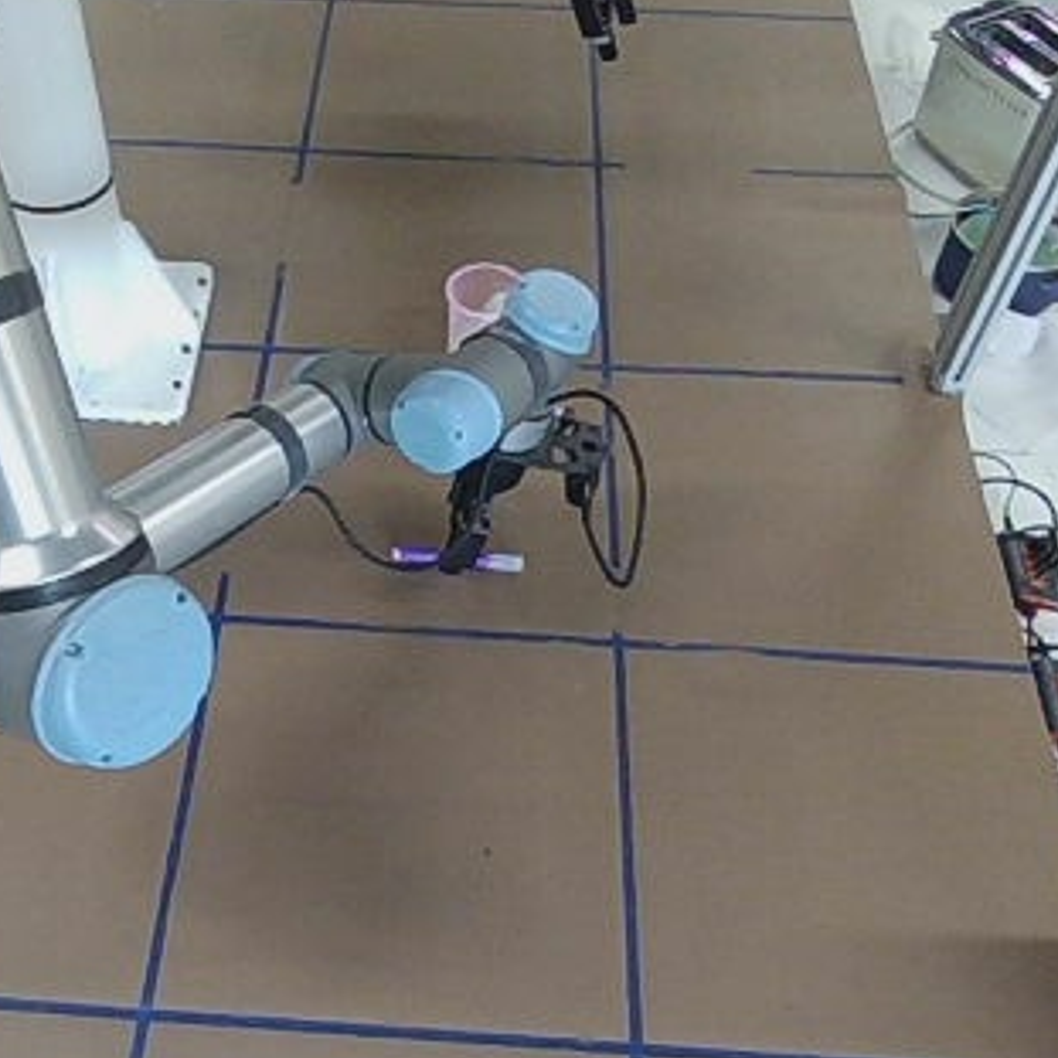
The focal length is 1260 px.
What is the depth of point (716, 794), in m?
1.145
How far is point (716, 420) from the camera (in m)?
1.417
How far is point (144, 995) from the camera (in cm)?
103.3
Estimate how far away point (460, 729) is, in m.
1.181
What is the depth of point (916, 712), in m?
1.193
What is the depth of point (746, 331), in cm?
150.5
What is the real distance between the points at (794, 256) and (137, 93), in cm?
93.9
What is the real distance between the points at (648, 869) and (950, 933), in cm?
25.5
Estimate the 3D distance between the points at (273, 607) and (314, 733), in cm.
15.4
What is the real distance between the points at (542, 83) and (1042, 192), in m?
0.815
